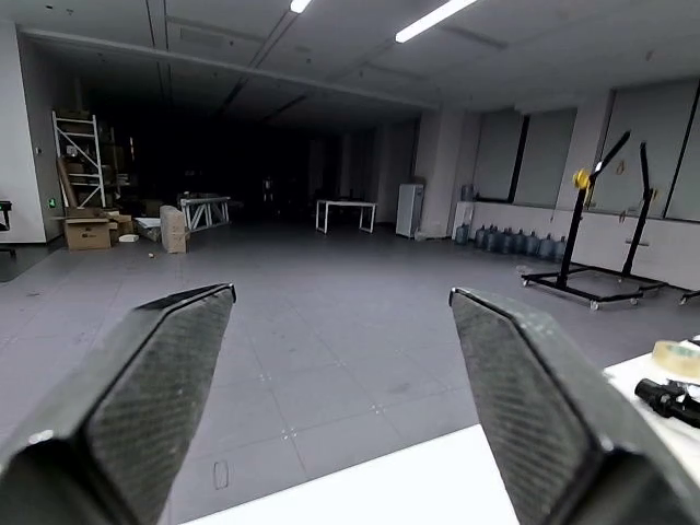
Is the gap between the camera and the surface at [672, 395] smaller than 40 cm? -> Nope.
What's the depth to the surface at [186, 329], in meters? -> 0.073 m.
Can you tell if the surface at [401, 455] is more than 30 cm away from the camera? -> Yep.
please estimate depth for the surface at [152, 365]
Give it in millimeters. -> 61 mm.
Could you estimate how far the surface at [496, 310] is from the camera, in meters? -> 0.075 m.
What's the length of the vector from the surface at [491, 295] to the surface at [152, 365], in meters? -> 0.075 m.
